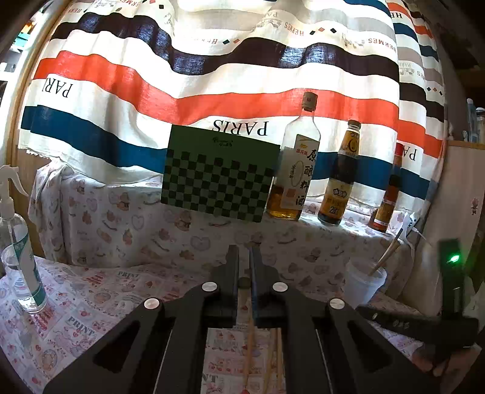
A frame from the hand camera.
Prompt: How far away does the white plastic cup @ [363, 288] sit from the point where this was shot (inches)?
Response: roughly 10.5 inches

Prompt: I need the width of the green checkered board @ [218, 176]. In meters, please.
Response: roughly 0.171 meters

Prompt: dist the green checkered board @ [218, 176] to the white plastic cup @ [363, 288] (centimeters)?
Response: roughly 33.2 centimeters

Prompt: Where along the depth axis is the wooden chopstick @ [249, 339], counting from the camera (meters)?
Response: roughly 0.221 meters

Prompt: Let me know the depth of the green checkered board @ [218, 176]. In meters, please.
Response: roughly 0.283 meters

